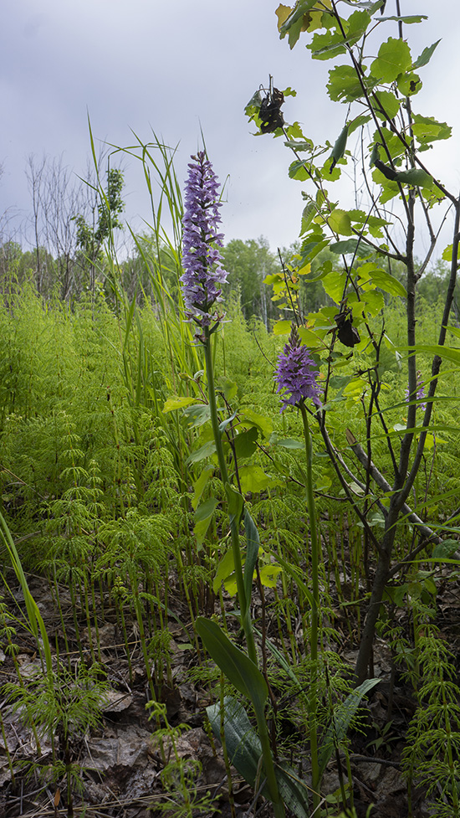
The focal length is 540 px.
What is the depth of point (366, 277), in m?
0.469
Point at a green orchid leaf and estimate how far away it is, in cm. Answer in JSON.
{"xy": [233, 663], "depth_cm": 36.6}
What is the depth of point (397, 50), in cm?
40.1
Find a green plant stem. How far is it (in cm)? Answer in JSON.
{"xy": [240, 585], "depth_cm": 37.5}
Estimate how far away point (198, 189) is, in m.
0.404
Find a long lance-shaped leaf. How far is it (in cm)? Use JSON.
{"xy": [342, 722], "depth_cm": 44.5}
